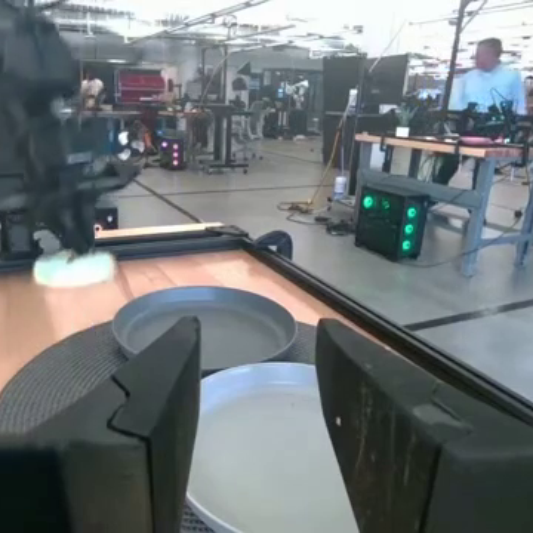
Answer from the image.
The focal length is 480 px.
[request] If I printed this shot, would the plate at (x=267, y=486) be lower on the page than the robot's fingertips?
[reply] yes
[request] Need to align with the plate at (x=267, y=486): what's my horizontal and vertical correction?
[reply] 1.0 inches to the right; 7.6 inches down
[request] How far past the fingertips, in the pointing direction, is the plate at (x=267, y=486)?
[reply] 5.9 inches
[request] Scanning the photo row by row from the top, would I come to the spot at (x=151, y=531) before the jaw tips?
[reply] no
